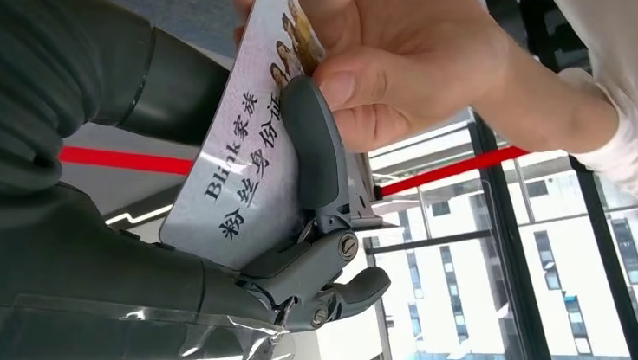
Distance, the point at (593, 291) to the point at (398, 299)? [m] 1.728 m
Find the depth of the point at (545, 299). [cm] 319.2 cm
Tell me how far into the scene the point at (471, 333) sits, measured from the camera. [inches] 138.5 in
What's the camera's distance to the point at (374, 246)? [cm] 409.0 cm
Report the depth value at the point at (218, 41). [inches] 70.6 in
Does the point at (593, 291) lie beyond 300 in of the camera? nope
